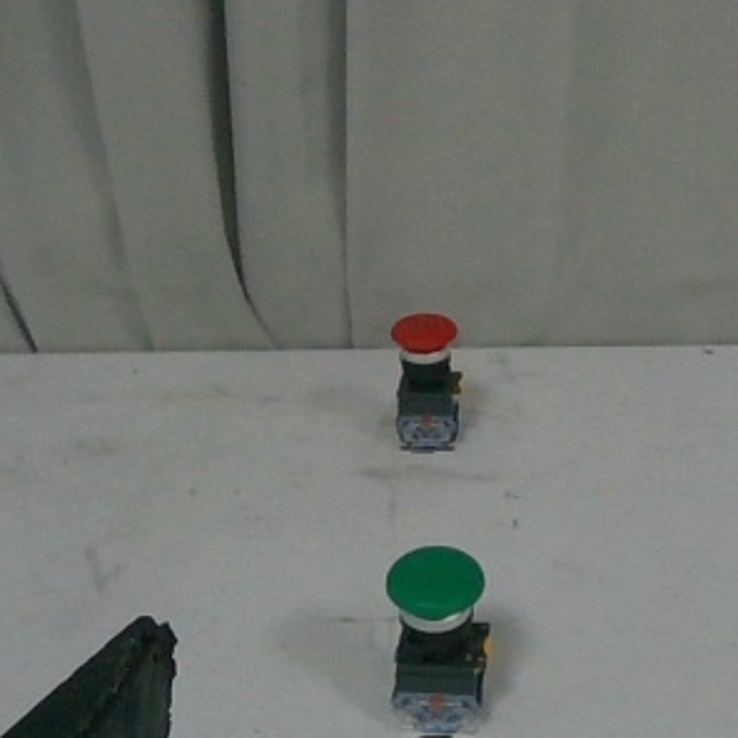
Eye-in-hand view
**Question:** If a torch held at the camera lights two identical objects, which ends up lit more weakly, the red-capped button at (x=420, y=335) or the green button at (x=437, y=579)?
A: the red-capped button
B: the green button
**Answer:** A

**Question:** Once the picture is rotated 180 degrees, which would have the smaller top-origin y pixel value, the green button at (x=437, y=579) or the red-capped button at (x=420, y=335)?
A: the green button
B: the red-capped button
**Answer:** A

